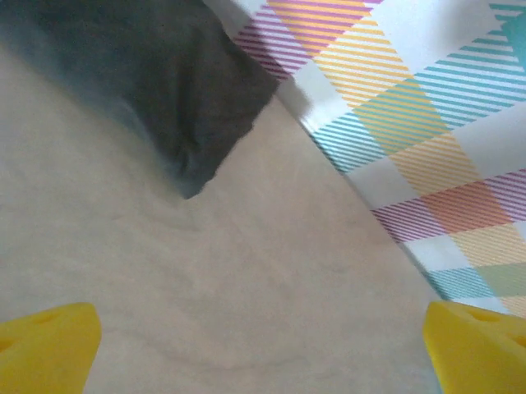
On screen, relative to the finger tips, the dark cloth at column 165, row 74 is higher.
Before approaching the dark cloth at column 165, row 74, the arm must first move 89 mm to the left and 44 mm up.
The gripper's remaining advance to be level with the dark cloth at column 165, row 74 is 260 mm.
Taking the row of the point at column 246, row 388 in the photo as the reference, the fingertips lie above it.
